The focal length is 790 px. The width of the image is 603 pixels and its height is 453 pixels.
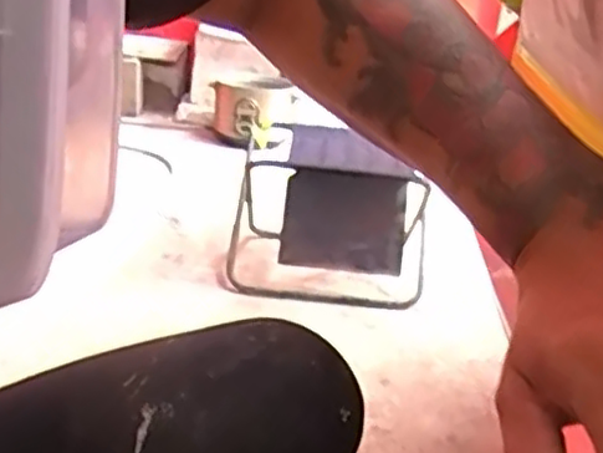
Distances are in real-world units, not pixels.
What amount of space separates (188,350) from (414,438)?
0.717 m

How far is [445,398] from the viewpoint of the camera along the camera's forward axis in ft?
4.077

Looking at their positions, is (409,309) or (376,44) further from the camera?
(409,309)

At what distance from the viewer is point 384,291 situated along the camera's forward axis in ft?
5.033

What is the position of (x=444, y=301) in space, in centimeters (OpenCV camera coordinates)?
(27.2, 14.3, 148.5)

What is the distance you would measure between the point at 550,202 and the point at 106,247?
1373 mm

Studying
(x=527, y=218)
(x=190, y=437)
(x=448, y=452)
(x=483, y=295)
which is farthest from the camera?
(x=483, y=295)

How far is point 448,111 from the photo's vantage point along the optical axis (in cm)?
32.1

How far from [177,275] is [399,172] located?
47.7 centimetres

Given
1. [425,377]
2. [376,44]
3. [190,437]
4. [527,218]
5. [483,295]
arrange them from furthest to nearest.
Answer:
[483,295] > [425,377] > [190,437] > [376,44] > [527,218]

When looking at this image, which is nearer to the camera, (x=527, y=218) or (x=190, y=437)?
(x=527, y=218)

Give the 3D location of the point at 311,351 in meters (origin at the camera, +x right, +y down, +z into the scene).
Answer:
(0.007, 0.082, 0.514)

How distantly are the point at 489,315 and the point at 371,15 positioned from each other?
1155mm

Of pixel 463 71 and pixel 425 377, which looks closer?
pixel 463 71

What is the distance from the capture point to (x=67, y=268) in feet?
5.097

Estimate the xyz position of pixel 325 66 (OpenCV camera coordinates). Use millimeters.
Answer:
(11, -72, 353)

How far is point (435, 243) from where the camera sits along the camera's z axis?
1.509 m

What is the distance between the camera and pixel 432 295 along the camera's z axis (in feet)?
4.923

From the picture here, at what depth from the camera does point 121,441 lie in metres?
0.464

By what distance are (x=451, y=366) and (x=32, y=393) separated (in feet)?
3.191

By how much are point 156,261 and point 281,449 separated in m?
1.143

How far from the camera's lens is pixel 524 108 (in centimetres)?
31.7

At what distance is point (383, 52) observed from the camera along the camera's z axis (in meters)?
0.332
